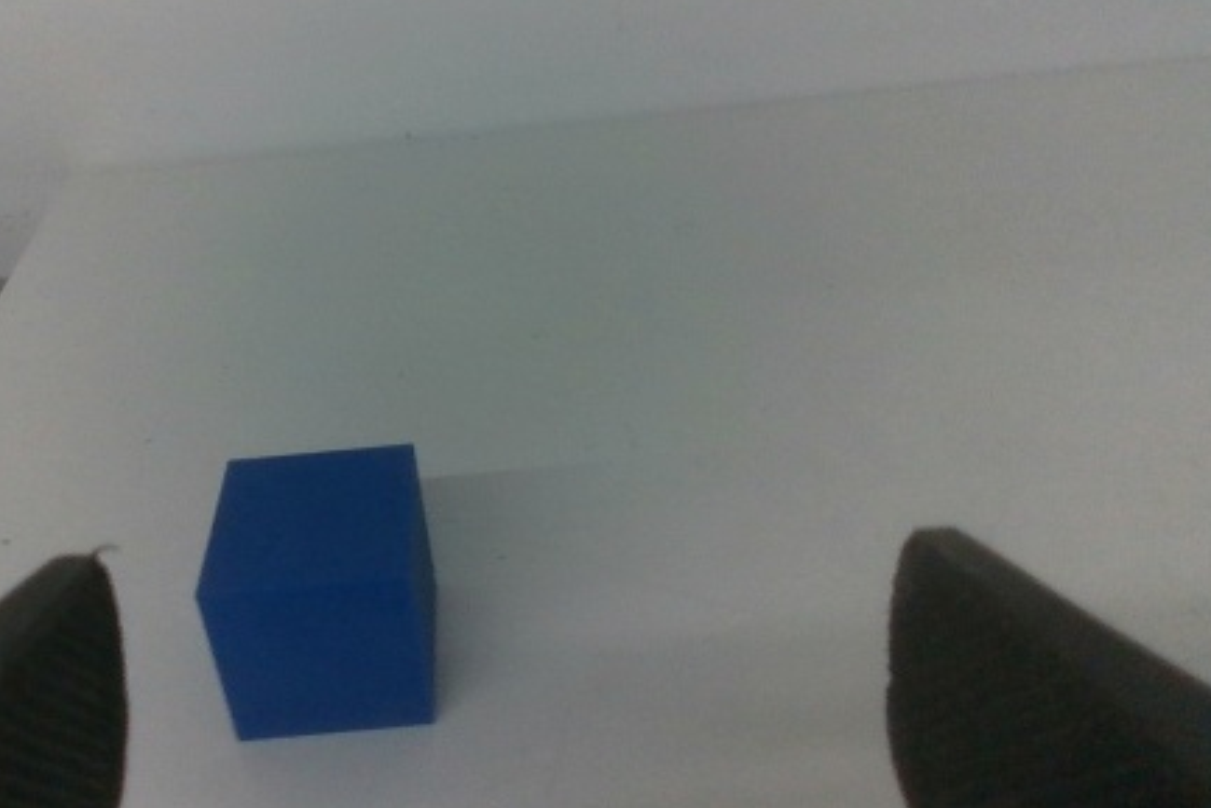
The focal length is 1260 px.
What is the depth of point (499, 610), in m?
0.346
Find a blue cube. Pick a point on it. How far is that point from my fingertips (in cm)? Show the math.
Where the fingertips would meet: at (505, 640), depth ~ 11.9 cm
Blue cube: at (320, 585), depth ~ 28.7 cm
Ahead = object depth - fingertip depth = 28.7 - 11.9 = 16.8 cm
Right of the fingertips ~ -3.6 cm
Down from the fingertips ~ 3.1 cm
Distance = sqrt(ahead**2 + right**2 + down**2) = sqrt(16.8**2 + (-3.6)**2 + 3.1**2) = 17.5 cm
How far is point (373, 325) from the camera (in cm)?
48.2
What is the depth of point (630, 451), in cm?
40.0
